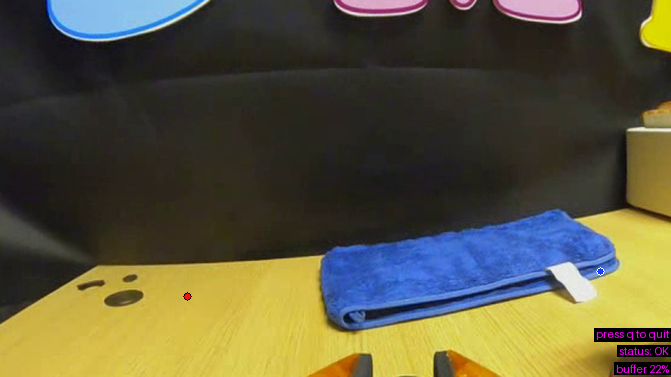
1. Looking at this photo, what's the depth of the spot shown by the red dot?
40.5 centimeters
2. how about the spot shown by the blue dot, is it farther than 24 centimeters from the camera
yes
